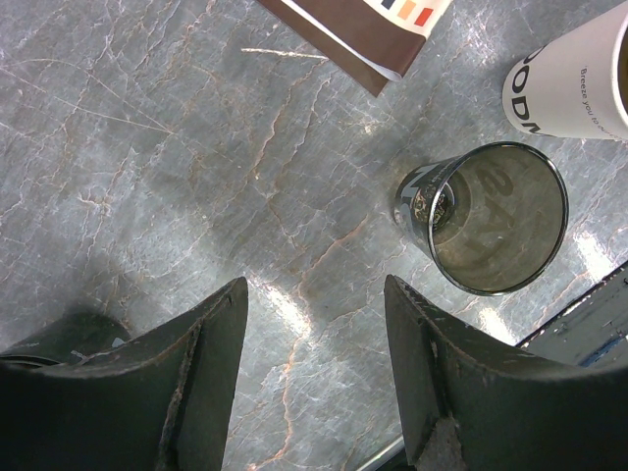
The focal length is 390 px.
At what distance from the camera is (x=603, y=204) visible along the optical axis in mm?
337

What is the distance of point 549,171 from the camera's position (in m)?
0.22

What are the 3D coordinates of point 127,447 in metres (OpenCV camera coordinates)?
(-0.031, 0.034, 0.061)

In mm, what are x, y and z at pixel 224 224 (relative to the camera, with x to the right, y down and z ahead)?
(-70, -9, 283)

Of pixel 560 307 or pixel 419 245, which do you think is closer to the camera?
pixel 419 245

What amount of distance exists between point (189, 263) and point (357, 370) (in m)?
0.16

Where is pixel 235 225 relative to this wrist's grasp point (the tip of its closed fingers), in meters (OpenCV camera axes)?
(-0.060, -0.027, 0.135)

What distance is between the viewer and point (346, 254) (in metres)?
0.30

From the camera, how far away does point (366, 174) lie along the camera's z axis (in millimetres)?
294

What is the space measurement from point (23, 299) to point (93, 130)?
130 mm

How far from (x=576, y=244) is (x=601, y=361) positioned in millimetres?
123

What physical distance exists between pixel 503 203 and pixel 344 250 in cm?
11.9

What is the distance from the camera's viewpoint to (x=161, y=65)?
0.26m

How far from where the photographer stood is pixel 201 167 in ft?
0.89

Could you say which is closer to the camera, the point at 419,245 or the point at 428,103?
the point at 419,245

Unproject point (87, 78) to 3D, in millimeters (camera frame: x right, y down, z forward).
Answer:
(-152, -103, 249)

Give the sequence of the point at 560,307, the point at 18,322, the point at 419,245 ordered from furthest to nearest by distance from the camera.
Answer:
the point at 560,307, the point at 18,322, the point at 419,245

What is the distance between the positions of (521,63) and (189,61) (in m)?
0.24

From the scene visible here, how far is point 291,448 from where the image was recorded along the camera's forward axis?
1.081ft

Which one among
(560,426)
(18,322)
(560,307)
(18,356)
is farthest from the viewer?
(560,307)

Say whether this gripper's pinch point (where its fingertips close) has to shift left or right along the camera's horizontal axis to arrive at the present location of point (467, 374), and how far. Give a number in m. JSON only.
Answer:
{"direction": "right", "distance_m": 0.028}

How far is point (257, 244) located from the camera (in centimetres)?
29.0

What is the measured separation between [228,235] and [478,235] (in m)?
0.19

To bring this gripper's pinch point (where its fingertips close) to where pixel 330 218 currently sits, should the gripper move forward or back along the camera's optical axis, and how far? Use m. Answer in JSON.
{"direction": "forward", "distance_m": 0.147}

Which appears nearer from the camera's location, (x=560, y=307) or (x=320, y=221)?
(x=320, y=221)

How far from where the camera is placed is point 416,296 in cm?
12.2

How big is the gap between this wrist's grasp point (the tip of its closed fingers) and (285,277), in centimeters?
15.2
